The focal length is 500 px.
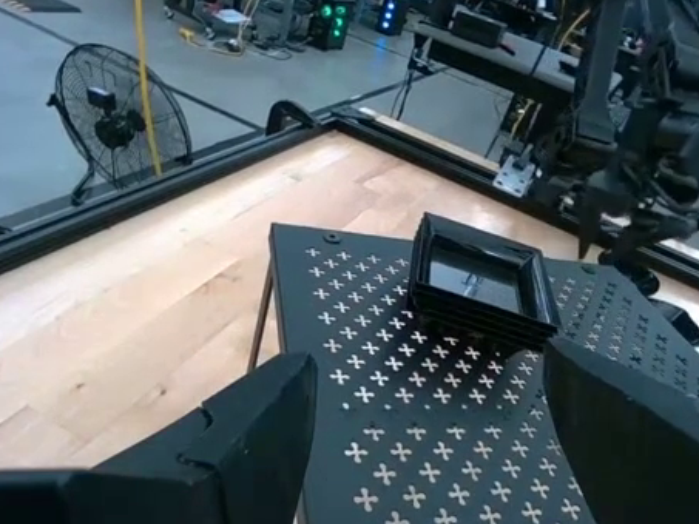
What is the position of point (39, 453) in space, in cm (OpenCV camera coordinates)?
(-17.6, 10.9, 29.1)

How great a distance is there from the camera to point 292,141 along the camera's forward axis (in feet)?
2.406

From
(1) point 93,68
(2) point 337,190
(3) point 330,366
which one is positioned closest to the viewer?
(3) point 330,366

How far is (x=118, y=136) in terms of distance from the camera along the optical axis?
70.97 inches

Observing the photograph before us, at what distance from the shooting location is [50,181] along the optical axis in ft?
6.716

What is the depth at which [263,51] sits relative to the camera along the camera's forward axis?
4.518 meters

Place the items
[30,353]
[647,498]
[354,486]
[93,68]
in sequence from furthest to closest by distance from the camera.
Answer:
1. [93,68]
2. [30,353]
3. [354,486]
4. [647,498]

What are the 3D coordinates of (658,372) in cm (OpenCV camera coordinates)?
(15.3, 5.5, 23.7)

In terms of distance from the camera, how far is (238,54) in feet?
13.856

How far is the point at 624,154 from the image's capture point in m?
0.573

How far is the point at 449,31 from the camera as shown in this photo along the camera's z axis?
117.3 cm

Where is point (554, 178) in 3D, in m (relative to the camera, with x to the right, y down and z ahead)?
(0.313, -0.128, 0.743)

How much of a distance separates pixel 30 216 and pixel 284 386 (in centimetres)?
208.5

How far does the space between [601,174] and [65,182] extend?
2080 millimetres

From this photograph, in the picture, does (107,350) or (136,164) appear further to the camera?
(136,164)

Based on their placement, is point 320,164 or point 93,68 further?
point 93,68

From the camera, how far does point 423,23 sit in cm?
119.1

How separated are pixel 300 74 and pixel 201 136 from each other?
1757 mm

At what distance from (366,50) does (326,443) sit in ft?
18.953

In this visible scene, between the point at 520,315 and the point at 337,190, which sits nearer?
the point at 520,315

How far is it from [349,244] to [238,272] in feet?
0.756

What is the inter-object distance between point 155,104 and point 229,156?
1.219 meters

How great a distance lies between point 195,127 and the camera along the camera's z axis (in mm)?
2848
